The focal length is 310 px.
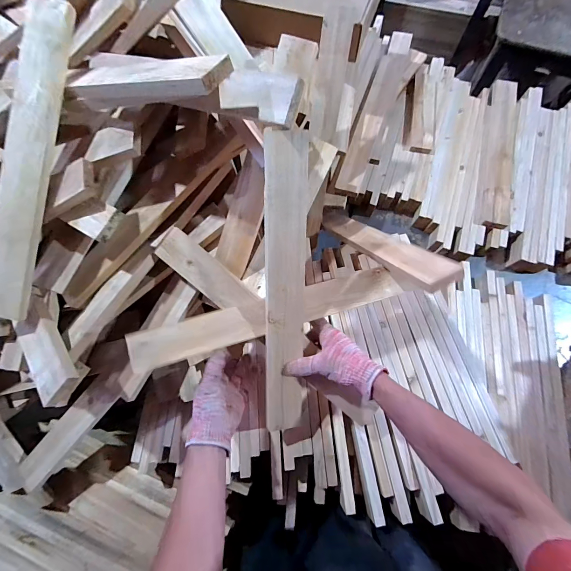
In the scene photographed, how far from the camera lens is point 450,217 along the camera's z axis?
2.642ft

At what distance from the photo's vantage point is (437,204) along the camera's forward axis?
82.1 cm

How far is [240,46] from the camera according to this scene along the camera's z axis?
53.1cm

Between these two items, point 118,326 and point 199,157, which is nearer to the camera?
point 199,157

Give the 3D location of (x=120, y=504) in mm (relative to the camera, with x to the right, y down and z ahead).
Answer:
(-356, 473, 680)

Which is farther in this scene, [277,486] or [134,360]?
[277,486]

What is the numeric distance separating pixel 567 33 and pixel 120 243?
1437 millimetres

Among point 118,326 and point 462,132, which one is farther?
point 462,132

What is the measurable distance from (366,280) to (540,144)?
0.742 metres

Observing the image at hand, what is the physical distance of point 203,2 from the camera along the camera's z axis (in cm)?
52.3

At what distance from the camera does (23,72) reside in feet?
1.518

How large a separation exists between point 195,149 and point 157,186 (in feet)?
0.348

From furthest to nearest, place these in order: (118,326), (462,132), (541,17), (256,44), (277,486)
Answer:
(541,17), (462,132), (256,44), (118,326), (277,486)

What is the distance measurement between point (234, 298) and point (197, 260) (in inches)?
3.63

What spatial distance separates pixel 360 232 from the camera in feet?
2.194

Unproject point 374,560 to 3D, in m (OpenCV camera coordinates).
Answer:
(0.140, 0.435, 0.500)

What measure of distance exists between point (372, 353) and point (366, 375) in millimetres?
176

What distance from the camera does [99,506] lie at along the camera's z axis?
676mm

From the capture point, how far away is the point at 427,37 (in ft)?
4.145

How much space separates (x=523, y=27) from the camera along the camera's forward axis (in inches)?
39.73

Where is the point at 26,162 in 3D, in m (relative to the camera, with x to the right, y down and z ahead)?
(-0.393, -0.187, 0.473)

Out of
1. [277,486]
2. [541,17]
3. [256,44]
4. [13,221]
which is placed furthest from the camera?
[541,17]

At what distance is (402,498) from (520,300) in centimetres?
51.7
